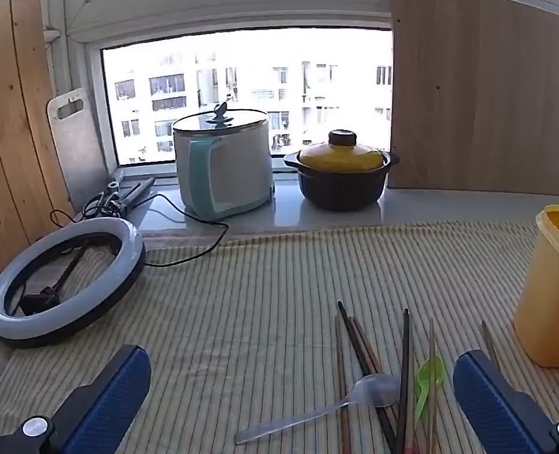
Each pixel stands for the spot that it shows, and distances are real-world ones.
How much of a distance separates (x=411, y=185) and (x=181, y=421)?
58.2cm

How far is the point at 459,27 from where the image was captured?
1.759ft

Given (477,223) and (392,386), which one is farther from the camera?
(477,223)

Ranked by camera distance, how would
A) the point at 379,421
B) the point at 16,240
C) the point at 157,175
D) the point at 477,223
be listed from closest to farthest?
1. the point at 379,421
2. the point at 16,240
3. the point at 477,223
4. the point at 157,175

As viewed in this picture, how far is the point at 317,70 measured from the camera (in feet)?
2.24

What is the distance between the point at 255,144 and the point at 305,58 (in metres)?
0.25

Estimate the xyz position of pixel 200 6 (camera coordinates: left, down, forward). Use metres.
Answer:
(0.146, -0.397, 0.567)

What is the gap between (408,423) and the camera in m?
0.26

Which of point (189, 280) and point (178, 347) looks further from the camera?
point (189, 280)

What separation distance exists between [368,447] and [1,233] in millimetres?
522

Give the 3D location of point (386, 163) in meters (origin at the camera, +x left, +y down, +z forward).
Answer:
(-0.183, -0.111, 0.606)

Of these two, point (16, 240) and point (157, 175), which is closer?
point (16, 240)

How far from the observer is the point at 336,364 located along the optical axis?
12.81 inches

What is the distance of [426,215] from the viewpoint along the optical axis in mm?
587

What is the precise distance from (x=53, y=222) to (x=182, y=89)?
1.193ft

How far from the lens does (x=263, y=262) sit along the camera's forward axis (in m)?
0.48

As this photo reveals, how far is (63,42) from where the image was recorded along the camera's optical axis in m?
0.55

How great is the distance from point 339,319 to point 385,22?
0.54 meters

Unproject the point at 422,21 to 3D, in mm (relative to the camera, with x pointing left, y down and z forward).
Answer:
(-245, -366, 540)

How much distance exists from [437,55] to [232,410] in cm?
63.1

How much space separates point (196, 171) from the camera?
0.51m

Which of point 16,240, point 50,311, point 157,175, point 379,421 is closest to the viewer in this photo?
point 379,421

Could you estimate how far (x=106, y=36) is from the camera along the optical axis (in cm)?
58.3
